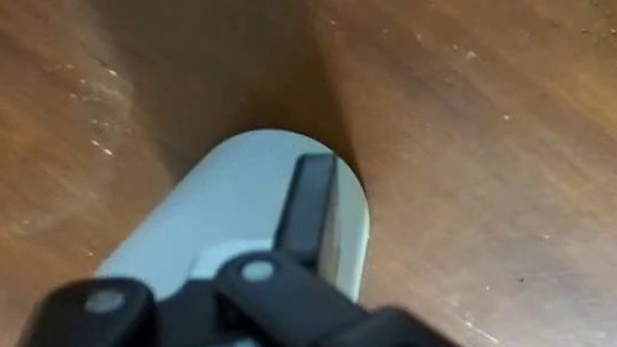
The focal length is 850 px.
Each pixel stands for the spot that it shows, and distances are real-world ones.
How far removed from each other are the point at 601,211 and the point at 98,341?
0.816ft

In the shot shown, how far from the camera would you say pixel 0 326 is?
396 mm

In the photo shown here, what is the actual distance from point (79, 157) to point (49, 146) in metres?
0.01

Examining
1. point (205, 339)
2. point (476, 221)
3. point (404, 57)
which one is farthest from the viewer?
point (476, 221)

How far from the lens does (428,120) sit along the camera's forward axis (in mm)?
311

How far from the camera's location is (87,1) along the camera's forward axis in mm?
319

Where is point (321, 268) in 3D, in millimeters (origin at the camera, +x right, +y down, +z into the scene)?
(2, 14, 130)

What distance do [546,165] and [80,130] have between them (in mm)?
179

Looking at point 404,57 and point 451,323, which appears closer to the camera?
point 404,57

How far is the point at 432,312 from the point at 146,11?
0.16 m

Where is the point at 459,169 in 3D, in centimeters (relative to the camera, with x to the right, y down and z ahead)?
(5.7, -0.1, 31.8)

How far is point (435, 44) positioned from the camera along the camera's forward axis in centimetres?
29.8

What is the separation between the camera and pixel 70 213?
363 mm

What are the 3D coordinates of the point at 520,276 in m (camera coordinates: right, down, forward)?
(0.084, 0.041, 0.333)

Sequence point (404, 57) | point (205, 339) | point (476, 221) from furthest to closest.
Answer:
point (476, 221) > point (404, 57) > point (205, 339)

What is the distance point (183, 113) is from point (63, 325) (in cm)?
22.7

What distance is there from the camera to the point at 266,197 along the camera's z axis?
0.878 ft

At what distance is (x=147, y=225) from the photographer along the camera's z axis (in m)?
0.27

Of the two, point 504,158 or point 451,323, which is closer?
point 504,158

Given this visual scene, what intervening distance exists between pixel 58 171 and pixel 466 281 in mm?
167

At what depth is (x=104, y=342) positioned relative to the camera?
0.342 feet

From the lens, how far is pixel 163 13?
1.032ft

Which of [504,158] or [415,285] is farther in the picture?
[415,285]
